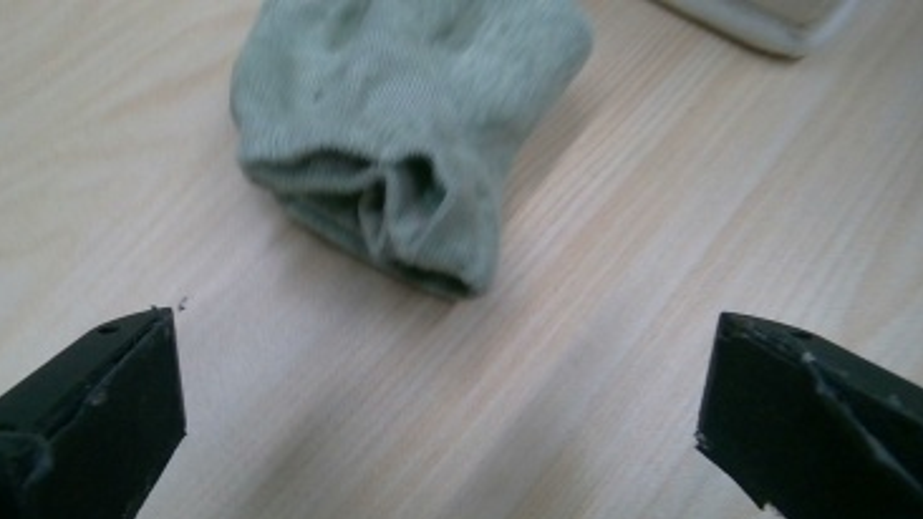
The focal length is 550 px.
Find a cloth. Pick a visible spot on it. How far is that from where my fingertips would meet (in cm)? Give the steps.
Where the fingertips would meet: pixel (437, 338), depth ≈ 11.4 cm
Cloth: pixel (412, 124), depth ≈ 11.3 cm
Forward = object depth - fingertip depth = 11.3 - 11.4 = -0.1 cm
Right of the fingertips ≈ -0.5 cm
Down from the fingertips ≈ -4.4 cm
Total distance = sqrt(forward^2 + right^2 + down^2) = sqrt((-0.1)^2 + (-0.5)^2 + (-4.4)^2) = 4.4 cm
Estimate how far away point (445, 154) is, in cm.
11.2
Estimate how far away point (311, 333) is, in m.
0.134
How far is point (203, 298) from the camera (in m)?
0.138
